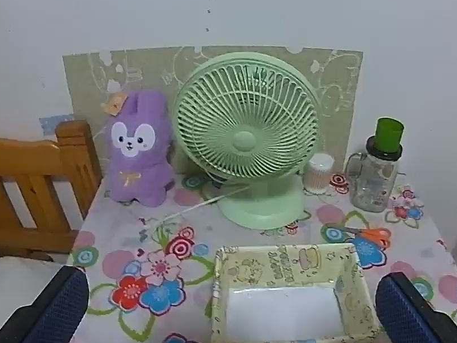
### Between the small cup at pixel (318, 171) and the green desk fan at pixel (246, 110), how far is it, in m?
about 0.30 metres

### Any idea how wide the green desk fan at pixel (246, 110) is, in m?
about 0.22 metres

